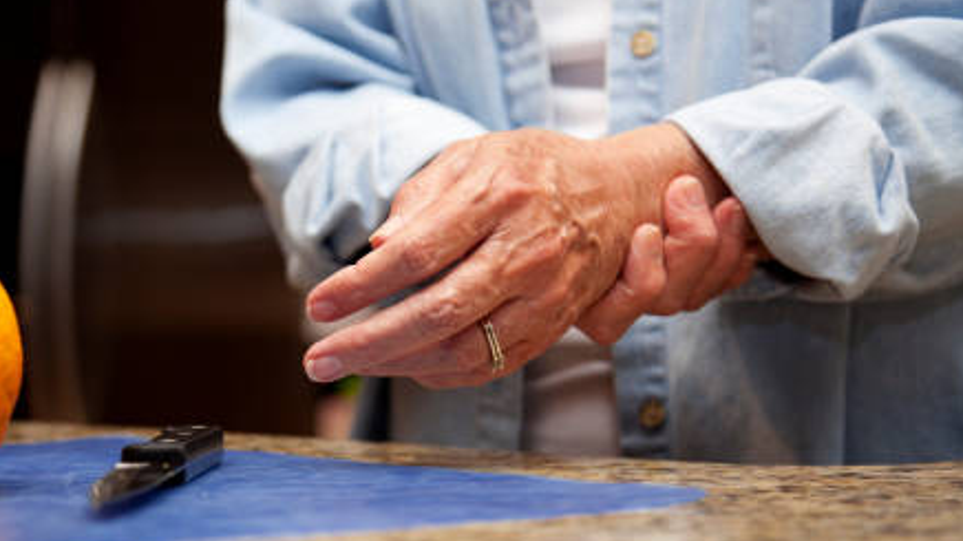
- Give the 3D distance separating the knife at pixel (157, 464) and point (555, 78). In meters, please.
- 0.415m
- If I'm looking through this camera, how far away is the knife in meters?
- 0.720m
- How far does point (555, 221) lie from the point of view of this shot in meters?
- 0.849m
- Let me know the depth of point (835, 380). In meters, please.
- 0.978m
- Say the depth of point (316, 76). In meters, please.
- 1.074m
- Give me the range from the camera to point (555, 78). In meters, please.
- 1.064m
